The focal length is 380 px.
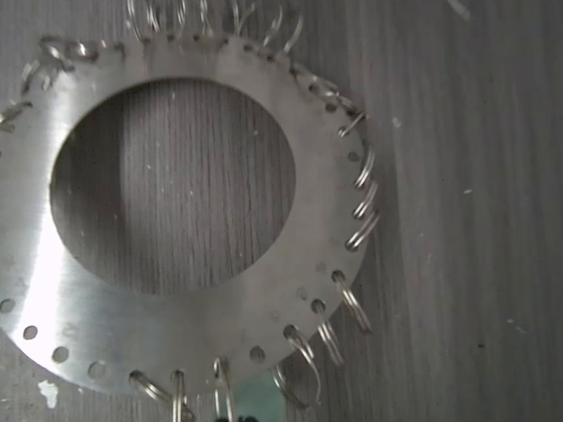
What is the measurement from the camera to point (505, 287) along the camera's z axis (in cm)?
18.0

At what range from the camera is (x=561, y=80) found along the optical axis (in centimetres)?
19.4

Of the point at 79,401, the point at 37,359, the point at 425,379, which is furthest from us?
the point at 425,379

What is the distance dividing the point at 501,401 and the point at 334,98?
14.2cm

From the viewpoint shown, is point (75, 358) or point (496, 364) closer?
point (75, 358)

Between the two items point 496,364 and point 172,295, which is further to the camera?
point 496,364

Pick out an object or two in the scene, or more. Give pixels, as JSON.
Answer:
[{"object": "key", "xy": [264, 401]}]

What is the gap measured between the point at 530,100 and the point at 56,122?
21.1cm

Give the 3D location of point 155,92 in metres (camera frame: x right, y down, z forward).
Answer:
(-0.057, -0.049, 0.163)

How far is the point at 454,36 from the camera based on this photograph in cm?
18.8

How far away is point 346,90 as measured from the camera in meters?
0.177

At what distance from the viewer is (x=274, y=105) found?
0.541 feet

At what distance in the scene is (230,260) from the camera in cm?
16.2

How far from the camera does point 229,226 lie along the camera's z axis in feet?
0.535

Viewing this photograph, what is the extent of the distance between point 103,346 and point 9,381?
5.3cm

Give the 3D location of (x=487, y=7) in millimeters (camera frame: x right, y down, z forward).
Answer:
(93, -88, 192)

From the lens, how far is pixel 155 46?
16.1 centimetres

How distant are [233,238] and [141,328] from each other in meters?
0.051
